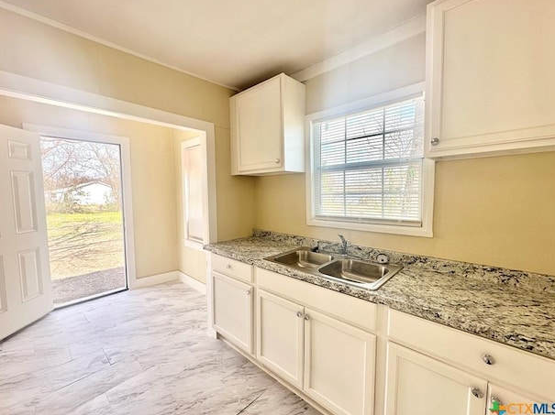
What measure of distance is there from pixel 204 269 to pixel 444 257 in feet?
9.36

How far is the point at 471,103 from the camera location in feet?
3.94

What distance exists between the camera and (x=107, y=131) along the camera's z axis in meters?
3.16

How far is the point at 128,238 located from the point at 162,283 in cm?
86

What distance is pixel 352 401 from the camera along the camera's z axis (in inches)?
52.6

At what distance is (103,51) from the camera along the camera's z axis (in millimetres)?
1788

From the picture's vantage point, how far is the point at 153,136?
142 inches

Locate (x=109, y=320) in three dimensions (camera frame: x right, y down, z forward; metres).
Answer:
(-1.85, 1.24, 2.69)

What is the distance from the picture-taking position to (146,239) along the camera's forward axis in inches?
141

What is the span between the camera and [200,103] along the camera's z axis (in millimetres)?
2330

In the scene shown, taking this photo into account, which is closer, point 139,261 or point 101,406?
point 101,406

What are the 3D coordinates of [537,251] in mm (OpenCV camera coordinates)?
(1336, 226, 1248)

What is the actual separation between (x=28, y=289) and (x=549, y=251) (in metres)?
4.20

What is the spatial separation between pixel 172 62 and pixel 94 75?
60 cm

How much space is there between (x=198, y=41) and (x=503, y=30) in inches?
70.1

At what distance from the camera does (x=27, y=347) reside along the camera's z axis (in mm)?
2188

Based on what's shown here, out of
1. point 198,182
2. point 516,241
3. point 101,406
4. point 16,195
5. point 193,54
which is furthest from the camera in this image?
point 198,182

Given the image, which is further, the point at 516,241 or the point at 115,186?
the point at 115,186

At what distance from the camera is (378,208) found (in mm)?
1866

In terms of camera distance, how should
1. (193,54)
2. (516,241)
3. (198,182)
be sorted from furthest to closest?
1. (198,182)
2. (193,54)
3. (516,241)

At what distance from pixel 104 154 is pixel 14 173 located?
1011mm

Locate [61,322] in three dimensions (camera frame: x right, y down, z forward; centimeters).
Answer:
(-231, 124, 261)

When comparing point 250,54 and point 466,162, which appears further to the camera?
point 250,54
